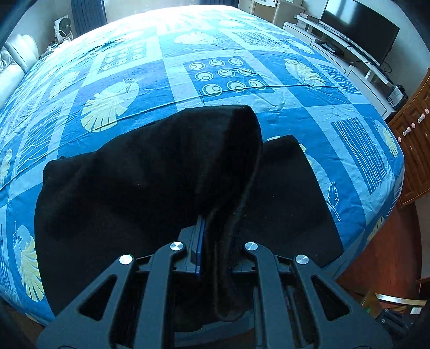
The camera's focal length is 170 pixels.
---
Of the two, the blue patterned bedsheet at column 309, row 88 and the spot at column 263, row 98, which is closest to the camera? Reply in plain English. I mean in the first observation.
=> I'd say the spot at column 263, row 98.
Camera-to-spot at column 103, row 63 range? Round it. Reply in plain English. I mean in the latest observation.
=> Roughly 32 centimetres.
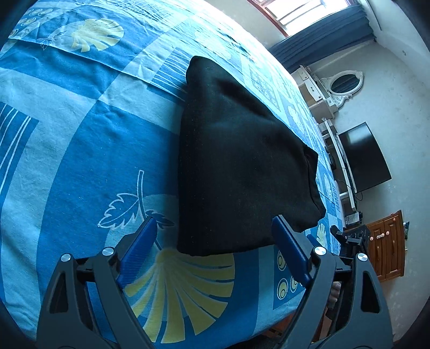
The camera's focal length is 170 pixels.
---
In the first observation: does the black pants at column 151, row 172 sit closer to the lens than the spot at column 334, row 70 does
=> Yes.
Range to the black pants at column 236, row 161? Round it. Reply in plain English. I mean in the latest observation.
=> About 15 centimetres from the camera.
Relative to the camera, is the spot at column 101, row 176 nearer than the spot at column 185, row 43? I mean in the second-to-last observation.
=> Yes.
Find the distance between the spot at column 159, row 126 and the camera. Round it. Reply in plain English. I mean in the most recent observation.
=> I'd say 16 centimetres.
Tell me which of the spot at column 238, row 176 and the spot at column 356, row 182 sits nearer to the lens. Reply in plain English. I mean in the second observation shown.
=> The closer one is the spot at column 238, row 176.
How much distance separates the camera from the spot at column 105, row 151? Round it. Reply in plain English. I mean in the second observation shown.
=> The depth is 11 centimetres.
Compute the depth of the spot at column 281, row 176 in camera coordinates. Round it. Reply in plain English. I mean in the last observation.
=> The camera is 20 centimetres from the spot at column 281, row 176.
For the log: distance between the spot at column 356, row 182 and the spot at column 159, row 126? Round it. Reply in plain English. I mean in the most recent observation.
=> ~205 centimetres
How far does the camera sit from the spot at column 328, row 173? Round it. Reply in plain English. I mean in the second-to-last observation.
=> The spot at column 328, row 173 sits about 20 centimetres away.
